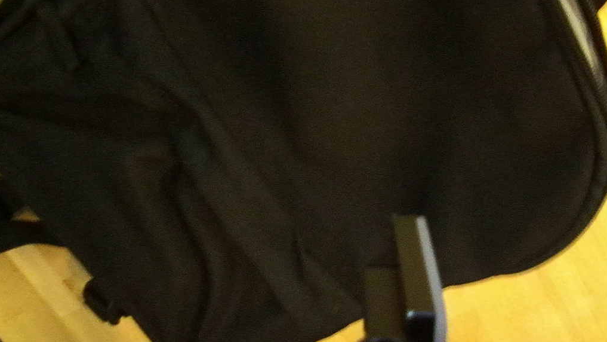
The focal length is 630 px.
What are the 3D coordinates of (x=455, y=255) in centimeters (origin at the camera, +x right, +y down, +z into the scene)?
(9.4, 5.2, 37.9)

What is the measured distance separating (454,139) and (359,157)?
6.1 cm

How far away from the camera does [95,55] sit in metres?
0.40

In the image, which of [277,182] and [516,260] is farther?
[277,182]

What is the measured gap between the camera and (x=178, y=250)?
443 mm

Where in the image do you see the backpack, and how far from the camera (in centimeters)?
(340, 64), 36.2 centimeters

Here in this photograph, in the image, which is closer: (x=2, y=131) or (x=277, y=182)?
(x=277, y=182)

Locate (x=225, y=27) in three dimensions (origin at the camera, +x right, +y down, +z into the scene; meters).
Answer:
(-0.046, -0.084, 0.379)

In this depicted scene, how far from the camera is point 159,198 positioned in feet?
1.41

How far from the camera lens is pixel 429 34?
0.34 metres

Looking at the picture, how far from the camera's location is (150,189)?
42.8 centimetres

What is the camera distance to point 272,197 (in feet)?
1.33

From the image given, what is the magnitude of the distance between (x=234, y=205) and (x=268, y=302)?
3.06 inches

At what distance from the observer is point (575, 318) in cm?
47.7

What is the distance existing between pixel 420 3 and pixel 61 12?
22.2cm

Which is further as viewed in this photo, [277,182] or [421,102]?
[277,182]

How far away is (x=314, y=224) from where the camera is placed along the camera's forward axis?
40.8 cm

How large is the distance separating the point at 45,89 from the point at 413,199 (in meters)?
0.25
